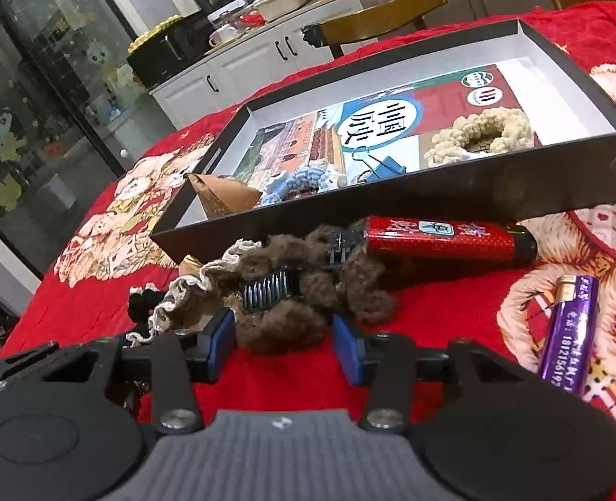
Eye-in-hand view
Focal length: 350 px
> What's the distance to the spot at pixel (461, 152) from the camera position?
That's 7.2 inches.
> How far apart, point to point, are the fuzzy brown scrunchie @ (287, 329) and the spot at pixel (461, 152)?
Close to 5.3 inches.
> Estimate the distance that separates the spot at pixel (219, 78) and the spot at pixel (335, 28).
Roughly 45.0 inches in a straight line.
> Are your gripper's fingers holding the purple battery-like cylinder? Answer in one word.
No
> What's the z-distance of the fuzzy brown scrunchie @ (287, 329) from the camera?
I'd say 5.7 inches.
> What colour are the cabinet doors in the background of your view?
White with dark handles
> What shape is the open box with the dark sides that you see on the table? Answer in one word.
Rectangular
